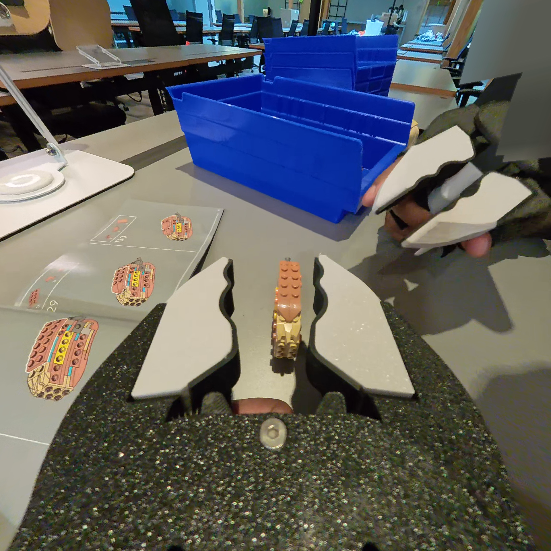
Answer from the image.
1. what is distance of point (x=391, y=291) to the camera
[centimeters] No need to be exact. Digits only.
23
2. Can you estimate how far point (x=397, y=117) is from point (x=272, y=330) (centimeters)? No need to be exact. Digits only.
38
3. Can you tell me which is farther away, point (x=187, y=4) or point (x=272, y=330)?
point (x=187, y=4)
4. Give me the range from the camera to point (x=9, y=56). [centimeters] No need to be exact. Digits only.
142
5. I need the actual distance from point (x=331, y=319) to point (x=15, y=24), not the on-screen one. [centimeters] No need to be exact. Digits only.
50
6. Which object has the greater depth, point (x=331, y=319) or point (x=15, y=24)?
point (x=15, y=24)
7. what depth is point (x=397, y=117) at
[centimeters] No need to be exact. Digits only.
35
